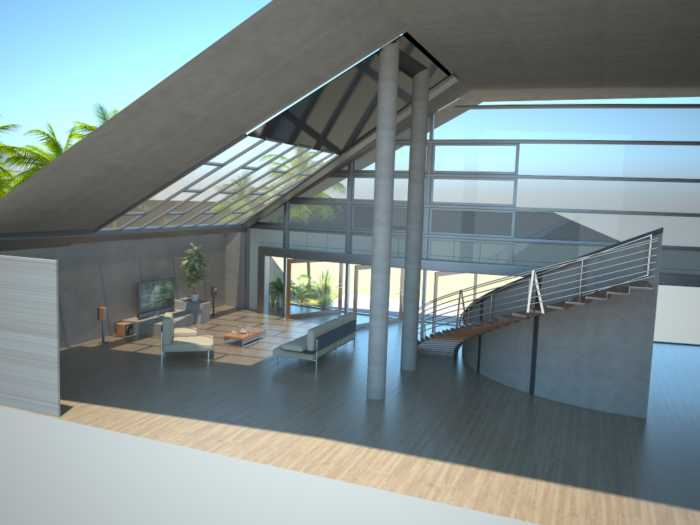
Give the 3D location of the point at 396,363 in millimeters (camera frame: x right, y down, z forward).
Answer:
(1133, 2476, 14886)

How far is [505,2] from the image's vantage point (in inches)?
375

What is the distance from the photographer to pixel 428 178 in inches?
698

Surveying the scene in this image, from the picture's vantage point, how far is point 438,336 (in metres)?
13.5

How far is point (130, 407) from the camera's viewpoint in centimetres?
1124

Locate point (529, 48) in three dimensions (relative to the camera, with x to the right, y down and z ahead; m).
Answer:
(3.62, -4.33, 12.24)

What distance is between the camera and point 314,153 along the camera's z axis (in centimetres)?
1614

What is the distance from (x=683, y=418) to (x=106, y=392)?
11238 mm

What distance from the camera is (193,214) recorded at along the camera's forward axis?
1671cm

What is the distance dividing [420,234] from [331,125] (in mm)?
3370

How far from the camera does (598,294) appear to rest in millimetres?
11069

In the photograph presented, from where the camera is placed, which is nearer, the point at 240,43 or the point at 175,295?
the point at 240,43

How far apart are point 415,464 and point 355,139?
9756 mm

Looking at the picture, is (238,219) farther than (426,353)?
Yes

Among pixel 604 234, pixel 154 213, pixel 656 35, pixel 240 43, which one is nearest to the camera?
pixel 240 43

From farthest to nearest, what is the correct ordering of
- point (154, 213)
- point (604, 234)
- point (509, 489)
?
1. point (604, 234)
2. point (154, 213)
3. point (509, 489)

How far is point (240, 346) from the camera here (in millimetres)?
16058

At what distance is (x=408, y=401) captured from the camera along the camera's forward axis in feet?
39.6

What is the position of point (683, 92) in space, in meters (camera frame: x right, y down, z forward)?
(8.98, -4.57, 16.31)

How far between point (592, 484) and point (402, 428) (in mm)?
3199

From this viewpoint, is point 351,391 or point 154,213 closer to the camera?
point 351,391

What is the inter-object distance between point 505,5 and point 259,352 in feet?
32.5

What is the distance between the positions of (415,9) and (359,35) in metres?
1.10
